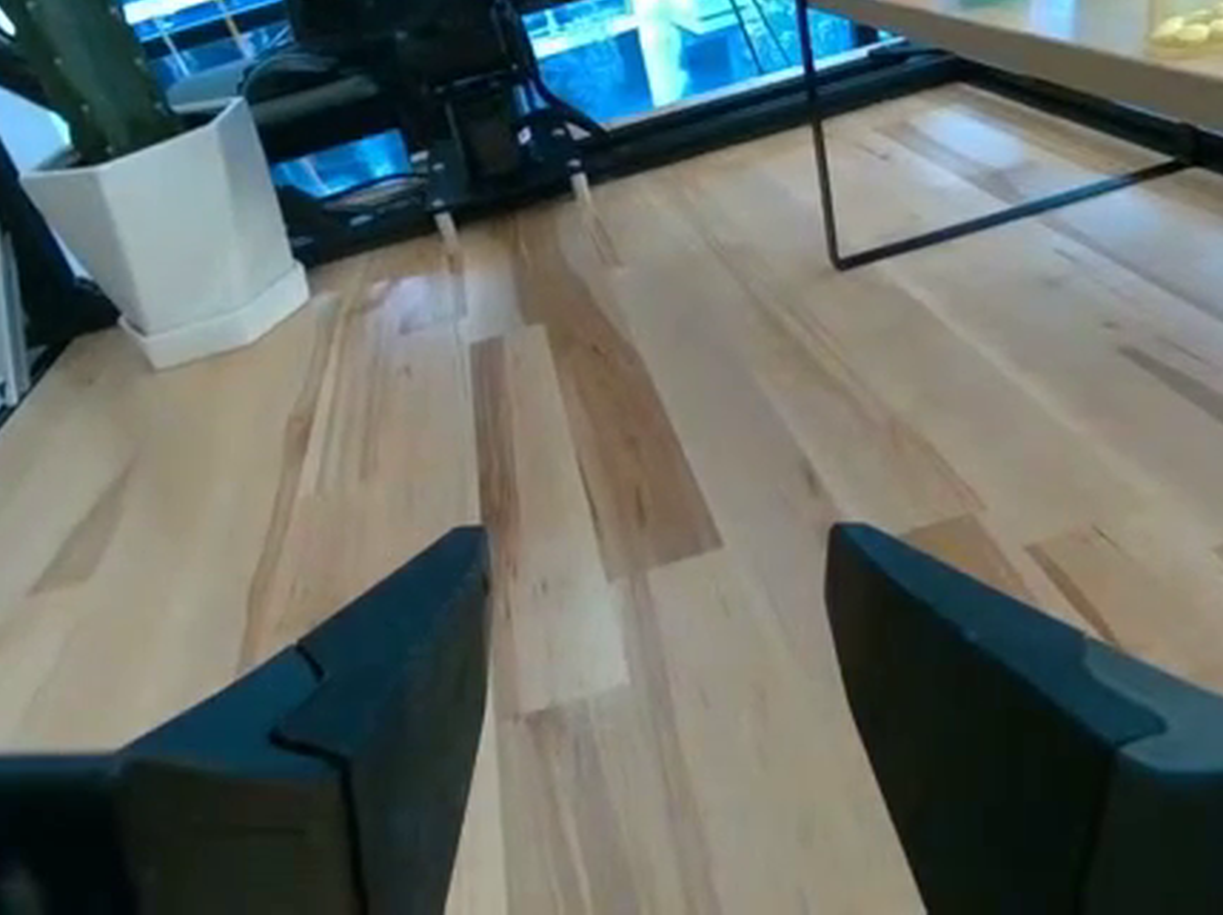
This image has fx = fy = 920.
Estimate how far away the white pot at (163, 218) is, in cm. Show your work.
Actual size ≈ 13.3 cm
Edge pixels: (138, 152), (207, 352)
Size in pixels = √((207 − 138)² + (352 − 152)²) = 212 px
Distance from the camera = focal length × actual size ÷ size in pixels = 920 × 13.3 ÷ 212 = 57.7 cm
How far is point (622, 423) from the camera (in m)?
0.42
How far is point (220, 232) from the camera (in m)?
0.58
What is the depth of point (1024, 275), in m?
0.44
